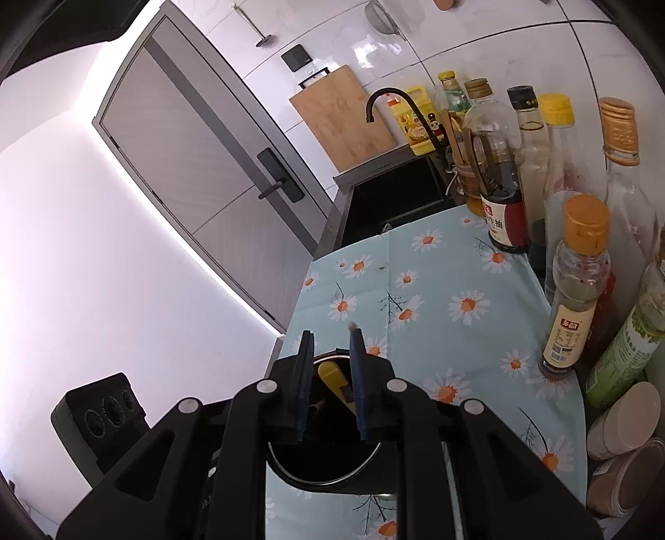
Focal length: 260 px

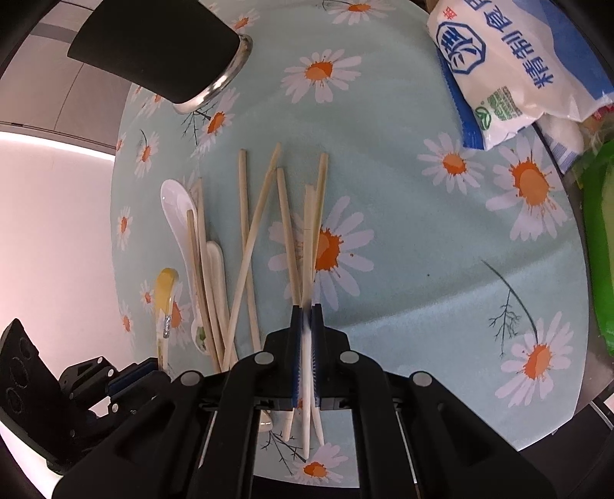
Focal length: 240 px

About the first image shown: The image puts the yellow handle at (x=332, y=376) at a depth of 18.8 cm.
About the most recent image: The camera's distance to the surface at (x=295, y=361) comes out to 8.1 cm.
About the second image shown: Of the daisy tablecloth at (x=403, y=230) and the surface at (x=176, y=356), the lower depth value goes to the daisy tablecloth at (x=403, y=230).
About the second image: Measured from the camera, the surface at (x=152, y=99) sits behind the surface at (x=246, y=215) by 9.2 cm.
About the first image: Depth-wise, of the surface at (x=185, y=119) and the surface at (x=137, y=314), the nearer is the surface at (x=185, y=119).
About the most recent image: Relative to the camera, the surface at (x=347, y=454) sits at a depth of 12.2 cm.
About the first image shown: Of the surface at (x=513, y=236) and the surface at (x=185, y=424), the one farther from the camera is the surface at (x=513, y=236).
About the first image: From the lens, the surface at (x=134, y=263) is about 110.6 cm away.
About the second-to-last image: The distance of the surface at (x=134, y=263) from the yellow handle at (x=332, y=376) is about 143.1 cm.
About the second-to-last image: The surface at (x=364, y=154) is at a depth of 88.5 cm.
